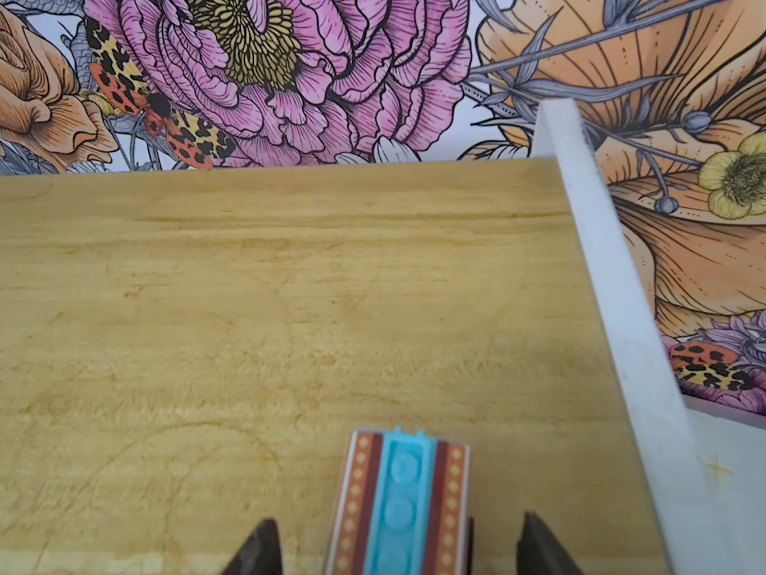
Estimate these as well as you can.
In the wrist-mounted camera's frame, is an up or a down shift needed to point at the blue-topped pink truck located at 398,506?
up
